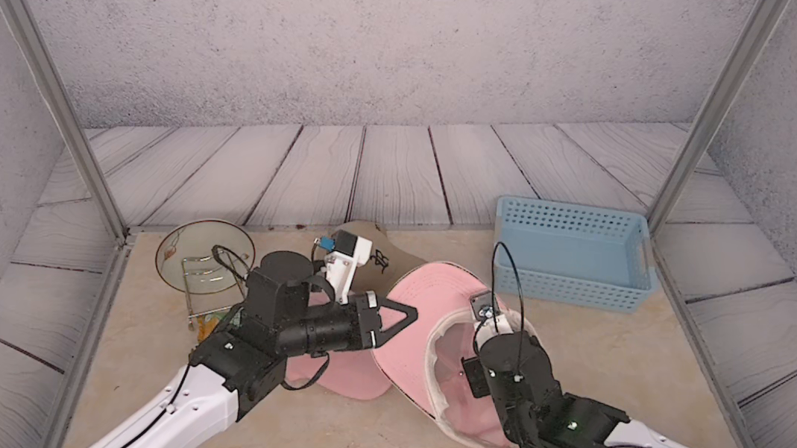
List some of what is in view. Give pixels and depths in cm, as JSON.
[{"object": "pale green ceramic plate", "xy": [185, 259], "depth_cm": 100.6}]
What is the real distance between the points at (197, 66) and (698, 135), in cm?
93.6
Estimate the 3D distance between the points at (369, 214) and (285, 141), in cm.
26.0
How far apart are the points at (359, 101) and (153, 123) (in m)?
0.397
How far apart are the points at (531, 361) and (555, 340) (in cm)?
51.0
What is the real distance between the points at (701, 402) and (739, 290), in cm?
21.1
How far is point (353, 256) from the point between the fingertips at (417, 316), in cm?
11.6
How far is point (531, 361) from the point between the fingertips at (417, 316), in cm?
17.0
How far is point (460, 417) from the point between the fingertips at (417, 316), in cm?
17.7
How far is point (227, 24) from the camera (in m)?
0.931
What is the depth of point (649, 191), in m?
1.198
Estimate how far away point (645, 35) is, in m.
0.943
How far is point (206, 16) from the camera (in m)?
0.922
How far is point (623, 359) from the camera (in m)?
1.024
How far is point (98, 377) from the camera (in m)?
1.003
